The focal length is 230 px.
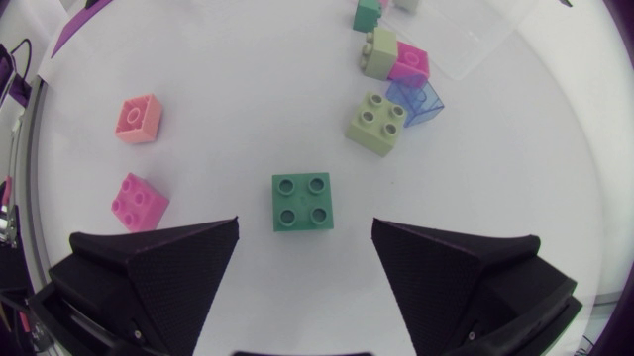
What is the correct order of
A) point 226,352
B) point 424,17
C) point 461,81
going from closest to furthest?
point 226,352
point 461,81
point 424,17

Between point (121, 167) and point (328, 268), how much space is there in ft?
0.571

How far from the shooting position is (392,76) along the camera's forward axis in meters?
0.164

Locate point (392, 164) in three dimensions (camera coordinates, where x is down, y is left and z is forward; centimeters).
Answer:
(-0.1, -5.8, 14.8)

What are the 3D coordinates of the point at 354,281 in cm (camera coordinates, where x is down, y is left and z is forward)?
(7.0, -2.8, 12.2)

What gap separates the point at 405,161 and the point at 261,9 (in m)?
0.213

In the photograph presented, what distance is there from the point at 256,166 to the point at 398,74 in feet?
0.429

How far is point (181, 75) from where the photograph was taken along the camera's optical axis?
0.542ft

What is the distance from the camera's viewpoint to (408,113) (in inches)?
5.65

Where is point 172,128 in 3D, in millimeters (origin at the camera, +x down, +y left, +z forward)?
(-30, 103, 149)

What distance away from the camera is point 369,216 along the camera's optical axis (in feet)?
0.446

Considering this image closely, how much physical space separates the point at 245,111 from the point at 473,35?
0.331m

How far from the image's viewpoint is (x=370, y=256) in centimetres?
12.8

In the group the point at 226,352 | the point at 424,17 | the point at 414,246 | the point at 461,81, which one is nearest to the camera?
the point at 414,246

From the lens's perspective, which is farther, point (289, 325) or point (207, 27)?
point (207, 27)

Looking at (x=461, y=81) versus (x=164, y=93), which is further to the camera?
(x=461, y=81)

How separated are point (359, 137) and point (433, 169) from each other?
0.205 ft

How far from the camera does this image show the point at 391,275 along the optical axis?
0.082 meters

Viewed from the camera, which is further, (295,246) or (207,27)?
(207,27)

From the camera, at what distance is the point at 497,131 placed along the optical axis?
166 mm

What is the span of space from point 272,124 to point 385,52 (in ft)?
0.320

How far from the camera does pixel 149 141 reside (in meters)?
0.144

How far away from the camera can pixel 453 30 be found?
0.215m
